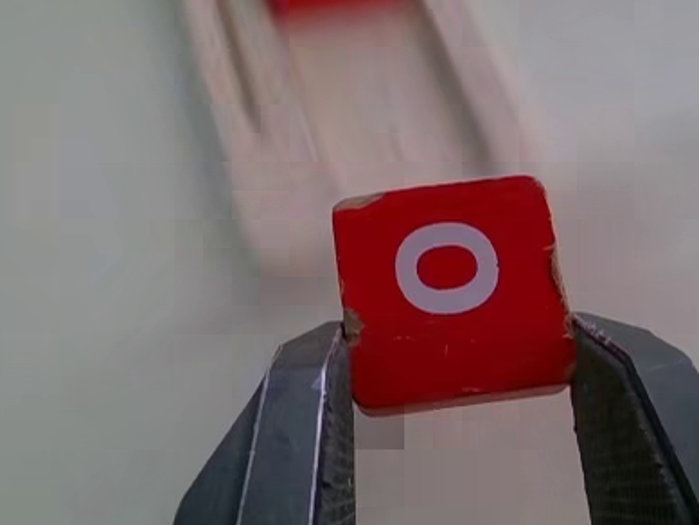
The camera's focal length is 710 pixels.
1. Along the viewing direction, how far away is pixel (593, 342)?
Measured from the camera, pixel (593, 342) is 0.088 m away.
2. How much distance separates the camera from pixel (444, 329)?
The range from the camera to pixel (444, 329) is 0.097 m.
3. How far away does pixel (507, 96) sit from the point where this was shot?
Pixel (507, 96) lies at roughly 0.156 m from the camera.
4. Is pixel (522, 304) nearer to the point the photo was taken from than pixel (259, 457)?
No
